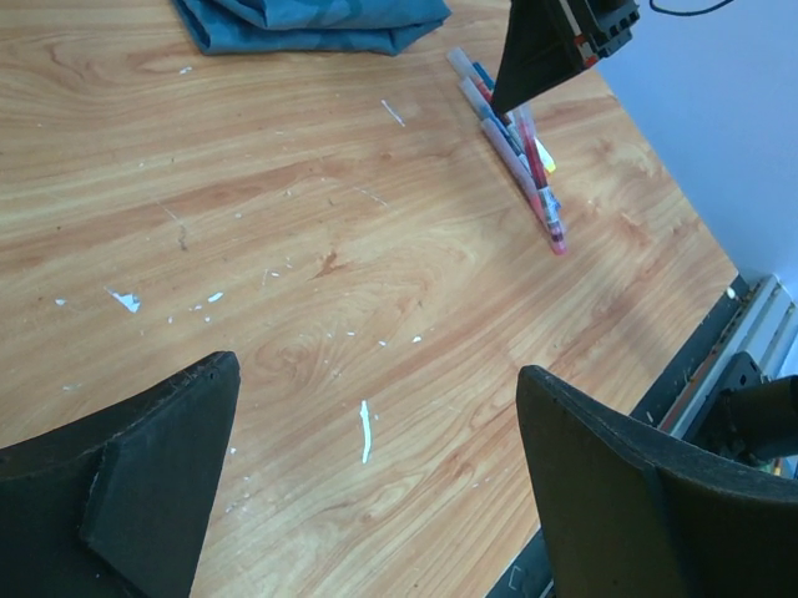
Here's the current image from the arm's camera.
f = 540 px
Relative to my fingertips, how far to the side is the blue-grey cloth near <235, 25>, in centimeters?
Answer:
left 9.5 cm
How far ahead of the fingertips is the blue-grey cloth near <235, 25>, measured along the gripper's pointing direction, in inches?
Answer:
10.5 in
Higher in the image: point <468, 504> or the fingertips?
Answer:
the fingertips
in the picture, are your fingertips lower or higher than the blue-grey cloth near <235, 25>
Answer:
lower
